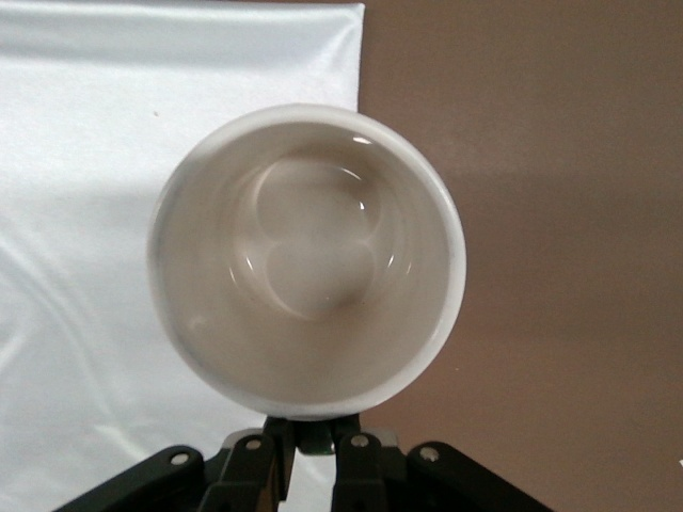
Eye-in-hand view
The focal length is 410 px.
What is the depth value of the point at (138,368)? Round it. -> 34 centimetres
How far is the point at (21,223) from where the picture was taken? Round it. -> 31 centimetres
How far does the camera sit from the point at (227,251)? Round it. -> 19 centimetres
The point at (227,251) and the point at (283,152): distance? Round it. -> 5 centimetres
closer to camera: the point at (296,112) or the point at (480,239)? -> The point at (296,112)
